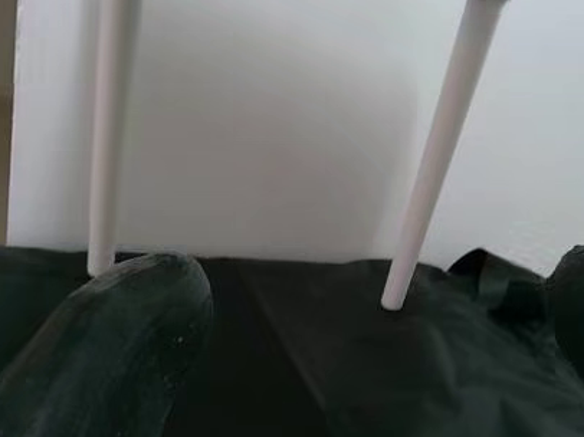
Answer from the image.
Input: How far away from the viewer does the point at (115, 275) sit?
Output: ~3.2 inches
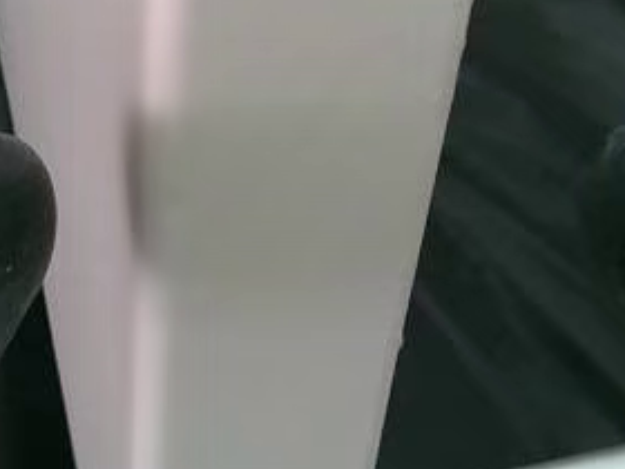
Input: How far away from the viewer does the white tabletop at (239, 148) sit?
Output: ~4.0 inches
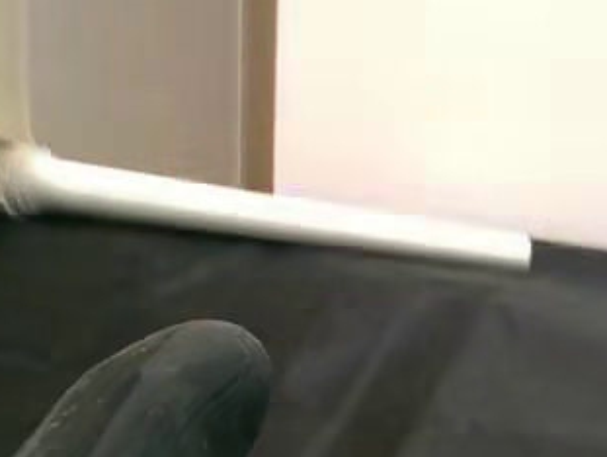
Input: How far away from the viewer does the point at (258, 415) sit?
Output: ~3.9 inches
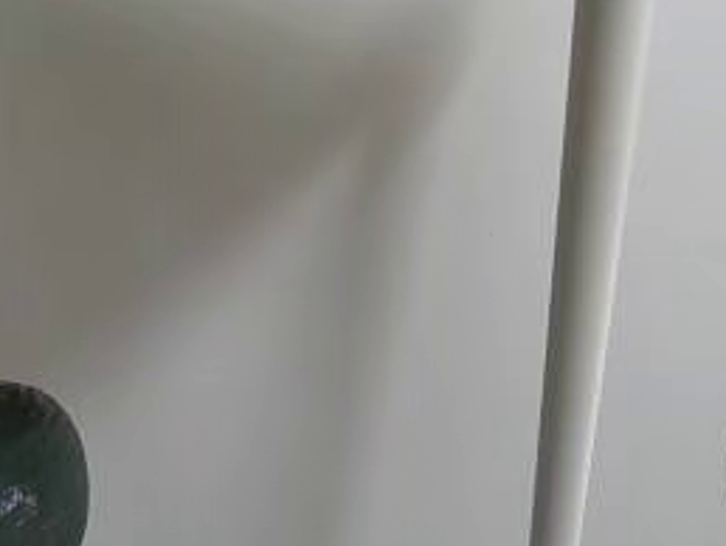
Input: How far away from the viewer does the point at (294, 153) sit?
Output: ~16.7 inches
